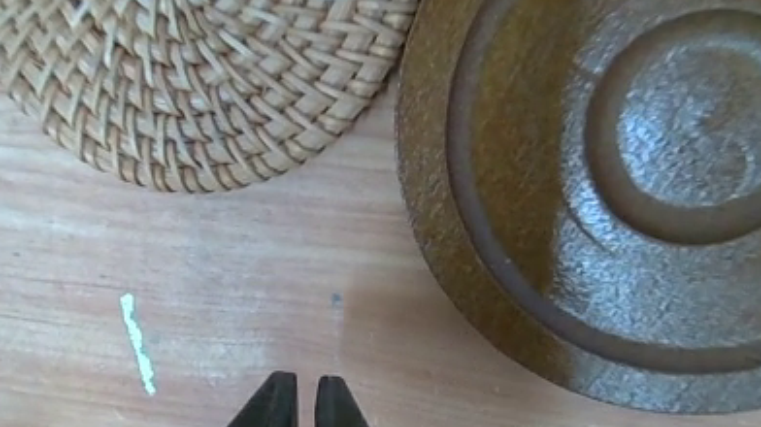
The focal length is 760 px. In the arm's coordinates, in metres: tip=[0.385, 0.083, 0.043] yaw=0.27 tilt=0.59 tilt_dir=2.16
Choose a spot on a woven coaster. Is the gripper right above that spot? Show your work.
Woven coaster: pixel (195, 0)
Where the gripper would land: (330, 352)
Error right in the picture ≈ -0.025 m
Error up in the picture ≈ 0.074 m
Picture right, in the arm's axes = (cos(yaw), sin(yaw)) = (cos(0.27), sin(0.27)) = (0.964, 0.267)
Picture up, in the arm's axes = (-sin(yaw), cos(yaw)) = (-0.267, 0.964)
Move = error right * picture right + error up * picture up = -0.025 * (0.964, 0.267) + 0.074 * (-0.267, 0.964) = (-0.044, 0.065) m
New position = tip + move = (0.385, 0.083) + (-0.044, 0.065) = (0.341, 0.148) m
Length of the move = sqrt((-0.044)^2 + 0.065^2) = 0.078 m
Lined up (within 0.02 m)? 0.078 >= 0.02, so no
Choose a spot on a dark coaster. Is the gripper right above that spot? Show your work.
Dark coaster: pixel (682, 98)
Where the gripper would land: (330, 352)
Error right in the picture ≈ 0.066 m
Error up in the picture ≈ 0.058 m
Picture right, in the arm's axes = (cos(yaw), sin(yaw)) = (cos(0.27), sin(0.27)) = (0.964, 0.267)
Picture up, in the arm's axes = (-sin(yaw), cos(yaw)) = (-0.267, 0.964)
Move = error right * picture right + error up * picture up = 0.066 * (0.964, 0.267) + 0.058 * (-0.267, 0.964) = (0.048, 0.074) m
New position = tip + move = (0.385, 0.083) + (0.048, 0.074) = (0.433, 0.157) m
Length of the move = sqrt(0.048^2 + 0.074^2) = 0.088 m
Lined up (within 0.02 m)? 0.088 >= 0.02, so no
